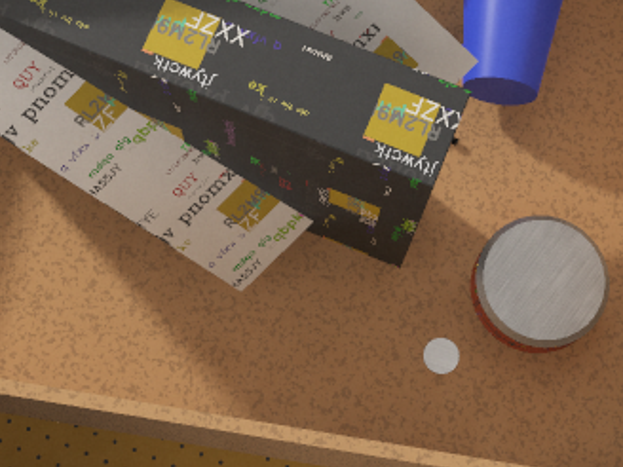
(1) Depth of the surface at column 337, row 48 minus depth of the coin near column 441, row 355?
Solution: -16.6 cm
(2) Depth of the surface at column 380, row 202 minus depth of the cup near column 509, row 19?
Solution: -10.5 cm
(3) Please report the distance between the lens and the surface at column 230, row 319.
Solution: 82.1 cm
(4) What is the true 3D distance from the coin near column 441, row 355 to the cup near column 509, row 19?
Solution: 21.9 cm
